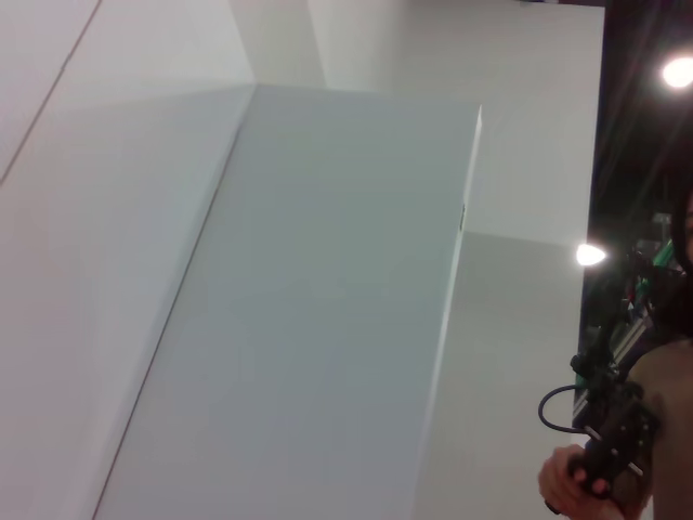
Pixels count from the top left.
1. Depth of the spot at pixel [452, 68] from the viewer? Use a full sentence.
From the lens, the spot at pixel [452, 68] is about 232 centimetres away.
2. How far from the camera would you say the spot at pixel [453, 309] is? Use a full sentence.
The spot at pixel [453, 309] sits 190 centimetres from the camera.
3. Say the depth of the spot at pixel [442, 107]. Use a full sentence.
The camera depth at the spot at pixel [442, 107] is 102 centimetres.
